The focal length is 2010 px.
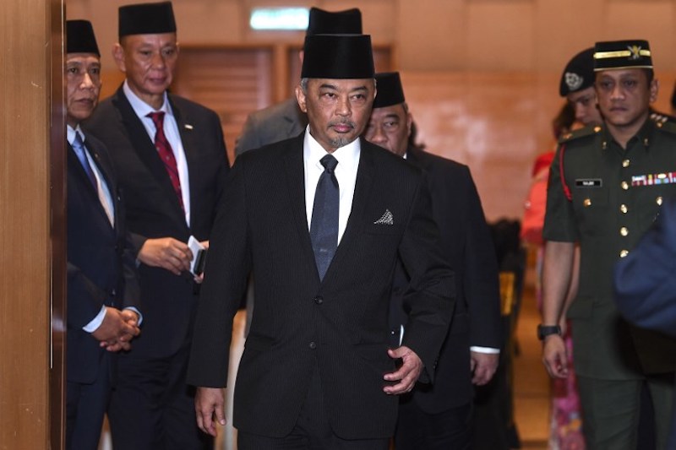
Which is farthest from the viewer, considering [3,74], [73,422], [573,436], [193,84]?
[193,84]

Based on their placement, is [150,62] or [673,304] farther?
[150,62]

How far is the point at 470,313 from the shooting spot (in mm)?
6794

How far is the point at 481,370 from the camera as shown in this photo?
22.2ft

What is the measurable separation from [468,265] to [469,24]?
1023cm

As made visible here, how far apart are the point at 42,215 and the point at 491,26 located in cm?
1238

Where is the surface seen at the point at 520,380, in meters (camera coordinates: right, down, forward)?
(1.16, 0.99, 12.79)

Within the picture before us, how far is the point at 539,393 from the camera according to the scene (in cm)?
1214

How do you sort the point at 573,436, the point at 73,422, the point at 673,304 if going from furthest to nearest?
the point at 573,436 > the point at 73,422 > the point at 673,304

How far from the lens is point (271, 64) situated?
16800 mm

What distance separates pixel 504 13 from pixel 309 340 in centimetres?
1204

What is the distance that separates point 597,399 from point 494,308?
0.52 meters

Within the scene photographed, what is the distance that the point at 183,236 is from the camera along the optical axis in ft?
22.9

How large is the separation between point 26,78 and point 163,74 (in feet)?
8.31

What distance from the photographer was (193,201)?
23.3 feet

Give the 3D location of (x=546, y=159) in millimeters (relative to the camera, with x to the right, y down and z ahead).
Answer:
(987, -308, 9529)

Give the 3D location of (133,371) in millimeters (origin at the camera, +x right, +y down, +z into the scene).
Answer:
(-696, 502, 6865)

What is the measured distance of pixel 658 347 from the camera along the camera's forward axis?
6.00 metres

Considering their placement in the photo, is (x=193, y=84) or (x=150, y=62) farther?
(x=193, y=84)

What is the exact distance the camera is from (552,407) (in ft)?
29.0

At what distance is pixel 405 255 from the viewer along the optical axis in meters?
5.31

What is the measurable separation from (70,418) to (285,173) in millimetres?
1285

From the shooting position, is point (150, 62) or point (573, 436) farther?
point (573, 436)
